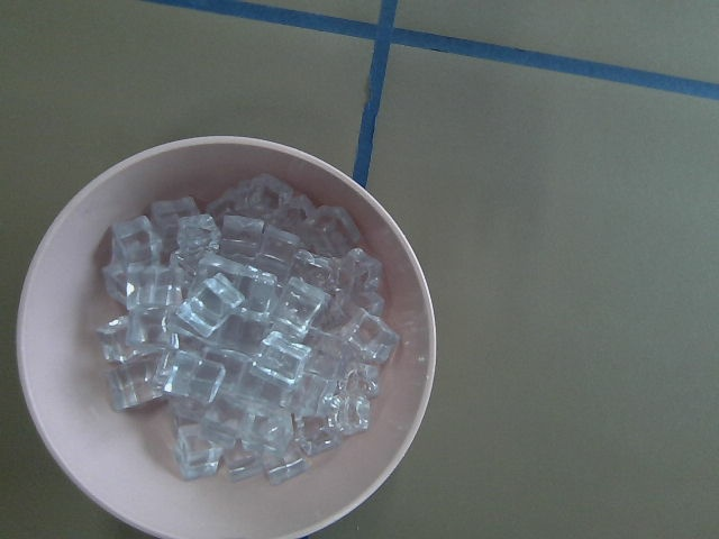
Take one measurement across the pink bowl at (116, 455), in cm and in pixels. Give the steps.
Real size ≈ 20.2 cm
Opposite edges: (17, 337), (435, 337)
Size in the image = 435 - 17 = 418 px
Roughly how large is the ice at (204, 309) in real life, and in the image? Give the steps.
Real size ≈ 3.2 cm
Opposite edges: (190, 326), (230, 283)
Size in the image = √((230 - 190)² + (326 - 283)²) = 59 px
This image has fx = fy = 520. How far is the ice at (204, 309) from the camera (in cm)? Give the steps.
Distance = focal length × real size / size in the image = 520 × 3.2 / 59 = 28.2 cm
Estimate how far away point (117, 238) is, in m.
0.28
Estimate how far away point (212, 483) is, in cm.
29.5
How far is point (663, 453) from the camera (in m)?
0.35
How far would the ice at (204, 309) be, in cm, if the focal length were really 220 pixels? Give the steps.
Distance = focal length × real size / size in the image = 220 × 3.2 / 59 = 11.9 cm
